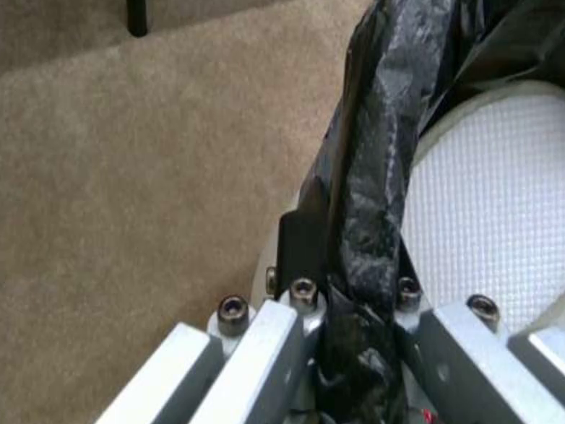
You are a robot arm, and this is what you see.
distance from camera to point x=490, y=201 = 19 cm
point x=21, y=397 observed depth = 35 cm
which nearer point x=199, y=240 or point x=516, y=290 = Point x=516, y=290
closer to viewer point x=121, y=51 vs point x=105, y=215 = Point x=105, y=215
point x=508, y=245 observed depth = 19 cm
d(point x=199, y=240, point x=121, y=51) = 23 cm
